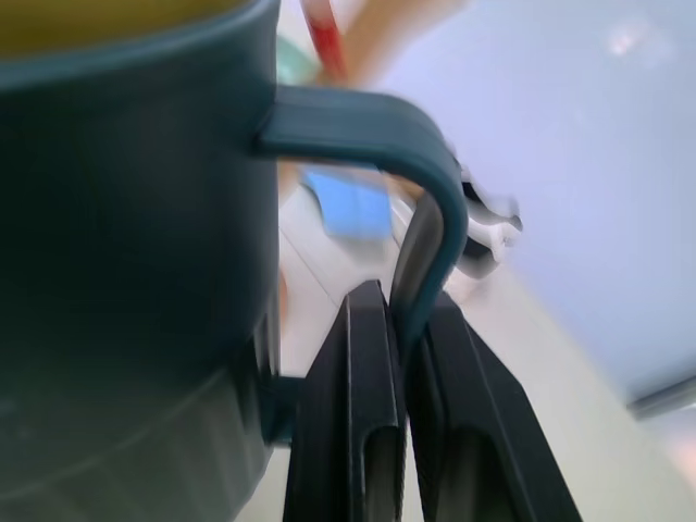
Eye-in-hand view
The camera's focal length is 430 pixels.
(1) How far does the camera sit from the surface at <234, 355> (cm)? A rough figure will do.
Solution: Looks like 8 cm.
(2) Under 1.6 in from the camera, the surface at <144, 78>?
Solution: no
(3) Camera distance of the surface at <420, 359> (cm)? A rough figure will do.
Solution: The camera is 7 cm from the surface at <420, 359>.
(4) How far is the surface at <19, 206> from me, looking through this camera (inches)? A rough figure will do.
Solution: Depth: 2 in.
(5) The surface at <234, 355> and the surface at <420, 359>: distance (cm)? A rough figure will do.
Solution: 3 cm or so.
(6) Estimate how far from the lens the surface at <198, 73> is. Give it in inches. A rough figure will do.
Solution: Approximately 2 in.
